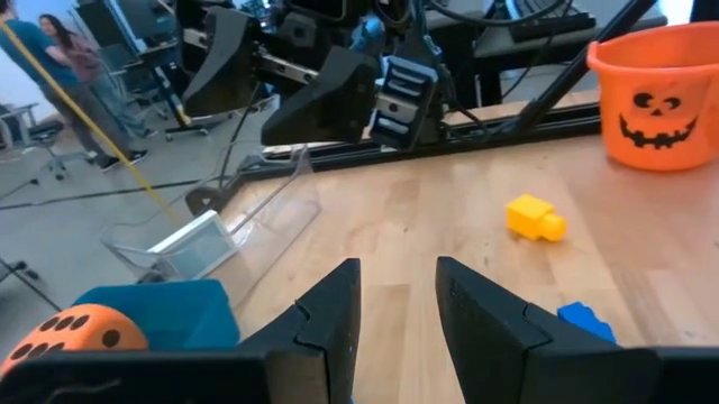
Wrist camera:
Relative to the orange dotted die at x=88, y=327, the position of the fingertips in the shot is higher.
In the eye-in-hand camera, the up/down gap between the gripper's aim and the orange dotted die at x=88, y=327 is 159 millimeters down.
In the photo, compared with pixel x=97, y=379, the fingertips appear higher.
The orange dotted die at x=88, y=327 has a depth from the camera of 325 millimeters.
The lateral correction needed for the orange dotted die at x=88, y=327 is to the left.
